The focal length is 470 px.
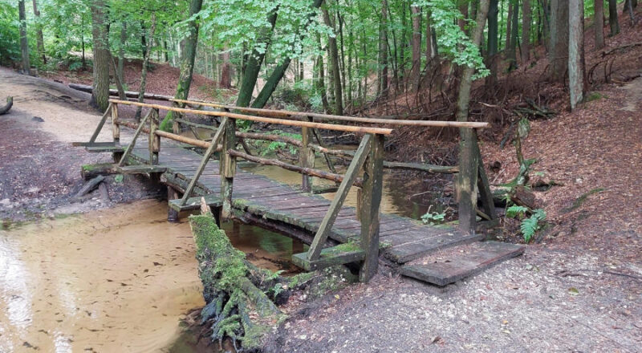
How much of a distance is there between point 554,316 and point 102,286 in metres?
5.19

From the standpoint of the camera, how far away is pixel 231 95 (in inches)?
998

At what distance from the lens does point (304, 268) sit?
3.99 m

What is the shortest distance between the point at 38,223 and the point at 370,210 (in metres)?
7.09

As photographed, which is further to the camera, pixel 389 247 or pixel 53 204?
pixel 53 204

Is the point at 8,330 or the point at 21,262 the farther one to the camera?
the point at 21,262

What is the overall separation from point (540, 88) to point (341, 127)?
962cm

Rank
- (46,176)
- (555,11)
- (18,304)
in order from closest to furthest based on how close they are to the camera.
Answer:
(18,304), (46,176), (555,11)

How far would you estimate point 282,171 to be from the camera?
13430mm

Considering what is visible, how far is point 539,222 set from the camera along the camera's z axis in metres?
6.23

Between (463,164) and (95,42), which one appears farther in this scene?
(95,42)

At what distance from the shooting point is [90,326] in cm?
497

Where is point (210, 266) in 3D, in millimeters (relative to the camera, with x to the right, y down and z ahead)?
(-1186, 970, 5027)

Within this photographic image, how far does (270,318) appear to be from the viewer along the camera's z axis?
4027 millimetres

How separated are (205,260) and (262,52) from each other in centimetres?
601

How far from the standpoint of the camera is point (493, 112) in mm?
11891

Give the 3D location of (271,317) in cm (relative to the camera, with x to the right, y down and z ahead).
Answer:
(-43, 122, 404)

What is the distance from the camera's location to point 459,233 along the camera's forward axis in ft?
16.8

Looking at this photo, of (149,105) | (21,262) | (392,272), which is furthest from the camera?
(149,105)

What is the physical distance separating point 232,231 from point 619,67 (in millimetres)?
11381

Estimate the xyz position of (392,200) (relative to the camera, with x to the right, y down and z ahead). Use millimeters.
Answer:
(1539, 524, 10023)

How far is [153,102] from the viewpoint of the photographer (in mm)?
23578

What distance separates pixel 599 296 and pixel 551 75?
384 inches
